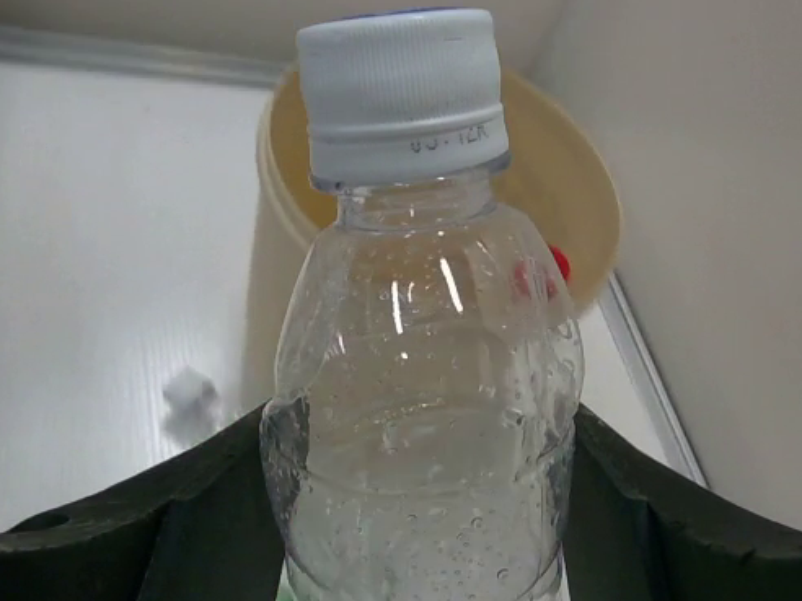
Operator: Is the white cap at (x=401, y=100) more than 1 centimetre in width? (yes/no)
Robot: Yes
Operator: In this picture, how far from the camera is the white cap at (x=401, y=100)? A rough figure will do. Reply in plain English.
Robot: It's roughly 9 centimetres from the lens.
